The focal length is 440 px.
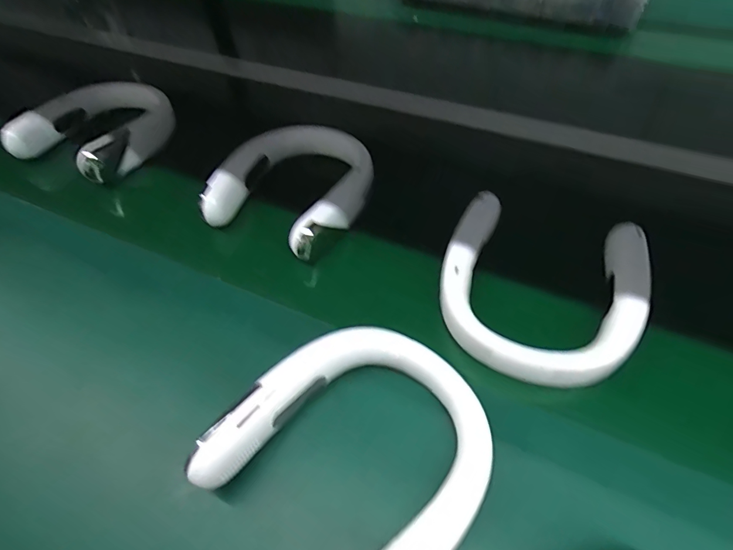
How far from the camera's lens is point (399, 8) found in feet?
3.271

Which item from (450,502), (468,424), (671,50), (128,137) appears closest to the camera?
(450,502)

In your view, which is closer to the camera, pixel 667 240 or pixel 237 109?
pixel 667 240

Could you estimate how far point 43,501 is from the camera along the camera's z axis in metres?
0.863

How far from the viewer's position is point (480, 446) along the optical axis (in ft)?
1.090

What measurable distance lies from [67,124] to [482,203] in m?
0.649

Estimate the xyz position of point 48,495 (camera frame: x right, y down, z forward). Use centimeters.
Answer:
(-62.3, 43.2, 86.2)

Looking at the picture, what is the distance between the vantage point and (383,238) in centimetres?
109.2

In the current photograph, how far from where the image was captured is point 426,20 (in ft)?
3.279

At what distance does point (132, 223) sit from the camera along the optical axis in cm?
70.7

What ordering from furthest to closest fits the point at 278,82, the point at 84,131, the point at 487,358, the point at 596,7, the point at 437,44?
the point at 278,82
the point at 437,44
the point at 596,7
the point at 84,131
the point at 487,358

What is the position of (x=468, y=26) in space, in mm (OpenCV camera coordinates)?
(227, -554, 979)

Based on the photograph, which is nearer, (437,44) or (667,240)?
(667,240)

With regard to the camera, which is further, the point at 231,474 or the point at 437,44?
the point at 437,44

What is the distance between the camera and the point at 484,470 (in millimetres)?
321

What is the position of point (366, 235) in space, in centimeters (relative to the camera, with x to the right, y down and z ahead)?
(-0.1, -9.5, 105.8)

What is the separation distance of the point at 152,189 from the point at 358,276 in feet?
1.760

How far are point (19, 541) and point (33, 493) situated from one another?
0.366 ft

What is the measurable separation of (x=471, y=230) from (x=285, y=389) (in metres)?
0.257

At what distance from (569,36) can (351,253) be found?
2.206 ft

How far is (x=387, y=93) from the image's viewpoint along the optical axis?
3.489ft

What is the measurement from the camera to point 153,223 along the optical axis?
29.14 inches

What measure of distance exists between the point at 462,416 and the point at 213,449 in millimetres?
194
